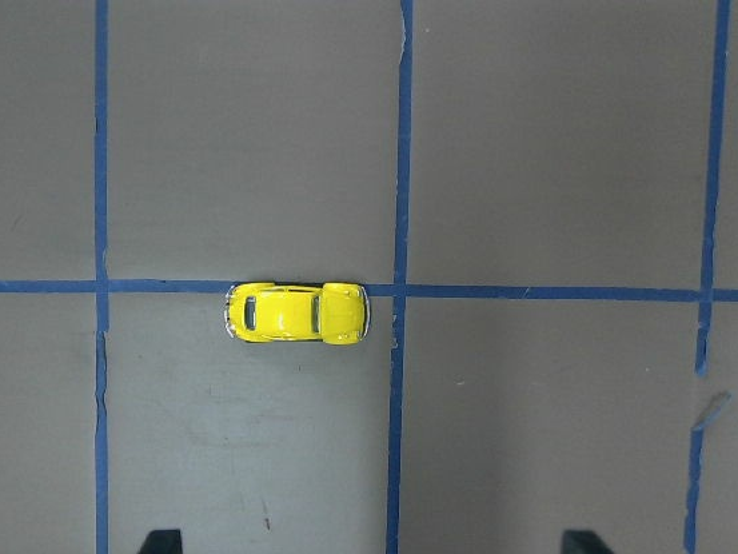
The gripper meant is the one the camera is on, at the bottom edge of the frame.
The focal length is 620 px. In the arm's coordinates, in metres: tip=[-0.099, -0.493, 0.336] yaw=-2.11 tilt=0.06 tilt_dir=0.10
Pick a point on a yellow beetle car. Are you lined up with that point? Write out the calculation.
Yellow beetle car: at (266, 313)
Going straight down, the gripper lands at: (349, 369)
Offset right in the image ≈ -0.063 m
Offset up in the image ≈ 0.049 m
Image right, in the arm's axes = (cos(yaw), sin(yaw)) = (cos(-2.11), sin(-2.11)) = (-0.513, -0.858)
Image up, in the arm's axes = (-sin(yaw), cos(yaw)) = (0.858, -0.513)
Move = offset right × image right + offset up × image up = -0.063 × (-0.513, -0.858) + 0.049 × (0.858, -0.513) = (0.074, 0.029) m
New position = tip + move = (-0.099, -0.493) + (0.074, 0.029) = (-0.025, -0.464) m
Length of the move = √(0.074² + 0.029²) = 0.079 m
Lined up (within 0.02 m)? 0.079 ≥ 0.02, so no
